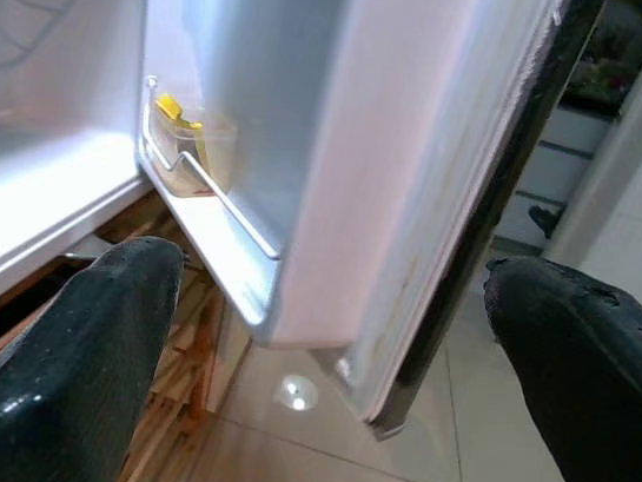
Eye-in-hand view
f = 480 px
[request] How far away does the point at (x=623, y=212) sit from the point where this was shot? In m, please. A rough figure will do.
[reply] About 1.10m.
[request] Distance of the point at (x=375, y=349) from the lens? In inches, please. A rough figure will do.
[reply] Roughly 10in from the viewpoint.
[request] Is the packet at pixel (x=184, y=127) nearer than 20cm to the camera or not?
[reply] nope
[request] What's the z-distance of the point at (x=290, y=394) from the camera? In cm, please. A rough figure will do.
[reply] It's about 109cm away.
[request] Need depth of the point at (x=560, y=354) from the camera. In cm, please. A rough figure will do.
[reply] Close to 8cm.
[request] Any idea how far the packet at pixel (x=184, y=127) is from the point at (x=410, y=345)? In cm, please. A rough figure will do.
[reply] 30cm
